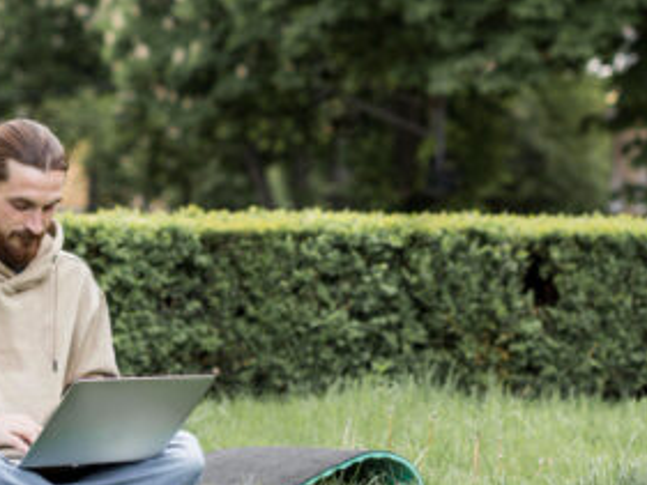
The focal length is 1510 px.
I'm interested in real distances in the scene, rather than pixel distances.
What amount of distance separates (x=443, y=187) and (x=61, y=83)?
1564 centimetres

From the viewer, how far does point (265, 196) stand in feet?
78.4

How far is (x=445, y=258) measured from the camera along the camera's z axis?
9450 mm

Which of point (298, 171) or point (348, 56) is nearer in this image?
point (348, 56)

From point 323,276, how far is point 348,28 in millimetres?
10498

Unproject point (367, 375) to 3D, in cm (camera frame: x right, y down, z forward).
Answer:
(26, 79, 902)

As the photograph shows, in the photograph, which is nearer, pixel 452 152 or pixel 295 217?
pixel 295 217

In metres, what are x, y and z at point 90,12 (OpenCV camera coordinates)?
(-5.02, -4.96, 32.30)

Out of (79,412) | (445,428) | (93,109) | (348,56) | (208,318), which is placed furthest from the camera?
(93,109)

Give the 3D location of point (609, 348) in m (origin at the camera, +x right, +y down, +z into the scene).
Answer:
(1.77, 0.65, 9.47)

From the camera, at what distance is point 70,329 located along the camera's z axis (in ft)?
16.9

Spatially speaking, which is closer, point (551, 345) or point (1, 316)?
point (1, 316)

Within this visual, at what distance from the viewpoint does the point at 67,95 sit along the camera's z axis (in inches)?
1413

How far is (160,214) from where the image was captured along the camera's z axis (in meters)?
9.34

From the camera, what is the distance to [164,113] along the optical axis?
2308 centimetres

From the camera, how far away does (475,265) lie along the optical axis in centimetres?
946

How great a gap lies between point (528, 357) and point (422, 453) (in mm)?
3330

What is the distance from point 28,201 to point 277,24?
15622mm

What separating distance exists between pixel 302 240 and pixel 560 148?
76.3 feet

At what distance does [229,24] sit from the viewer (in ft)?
71.1

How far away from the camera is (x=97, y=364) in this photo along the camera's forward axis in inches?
206

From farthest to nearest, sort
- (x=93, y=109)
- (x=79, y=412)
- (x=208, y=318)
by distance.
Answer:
(x=93, y=109), (x=208, y=318), (x=79, y=412)

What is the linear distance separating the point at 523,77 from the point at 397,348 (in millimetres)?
8305
